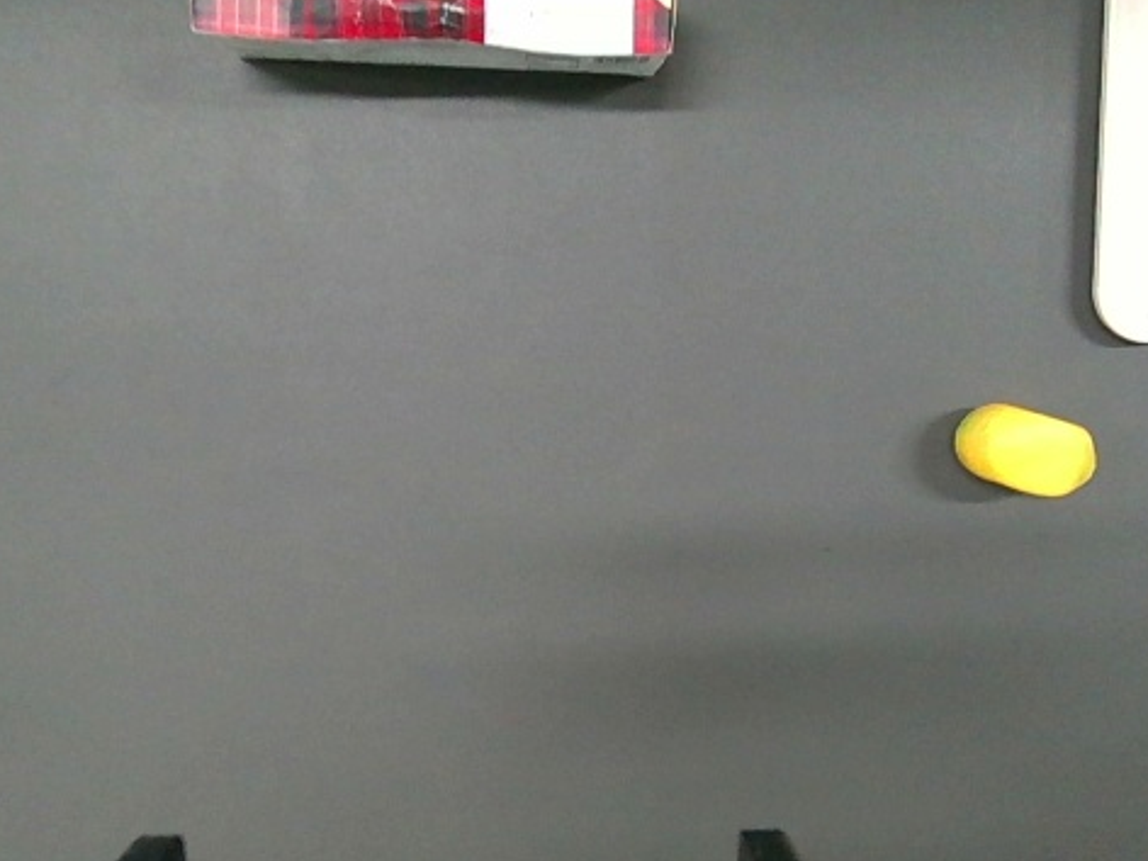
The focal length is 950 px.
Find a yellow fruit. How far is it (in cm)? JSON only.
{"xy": [1027, 453], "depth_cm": 53.0}
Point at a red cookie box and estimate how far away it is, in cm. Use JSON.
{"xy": [431, 6], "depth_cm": 45.0}
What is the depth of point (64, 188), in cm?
55.3
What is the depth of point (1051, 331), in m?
0.575
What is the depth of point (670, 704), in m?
0.634
